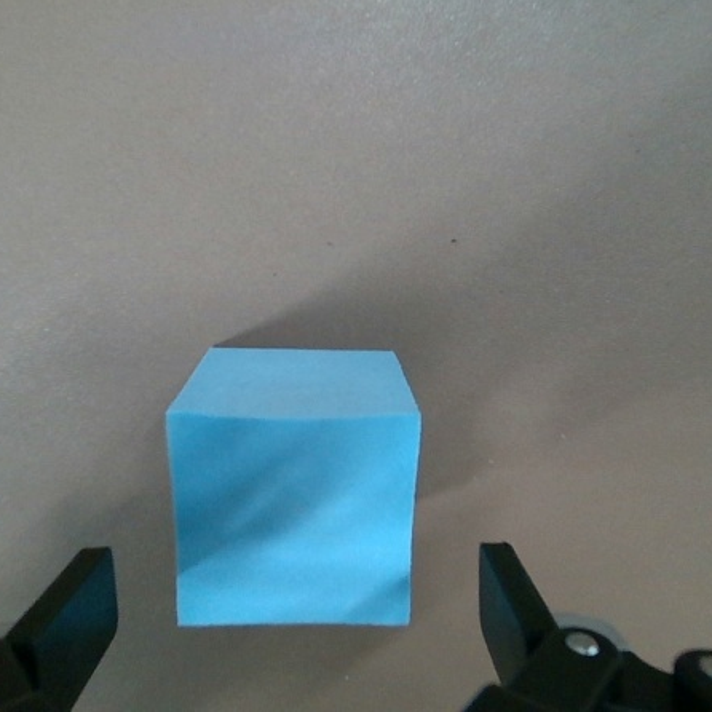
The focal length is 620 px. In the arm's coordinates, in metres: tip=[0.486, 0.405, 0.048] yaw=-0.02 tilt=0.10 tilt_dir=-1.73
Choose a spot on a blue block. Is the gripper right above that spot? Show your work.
Blue block: pixel (294, 444)
Spot straight below the gripper: (298, 556)
Error right in the picture ~ 0.001 m
Error up in the picture ~ 0.040 m
Picture right, in the arm's axes = (cos(yaw), sin(yaw)) = (cos(-0.02), sin(-0.02)) = (1.000, -0.020)
Picture up, in the arm's axes = (-sin(yaw), cos(yaw)) = (0.020, 1.000)
Move = error right * picture right + error up * picture up = 0.001 * (1.000, -0.020) + 0.040 * (0.020, 1.000) = (0.002, 0.040) m
New position = tip + move = (0.486, 0.405) + (0.002, 0.040) = (0.488, 0.445) m
Length of the move = sqrt(0.002**2 + 0.040**2) = 0.040 m
Lined up (within 0.02 m)? 0.040 >= 0.02, so no
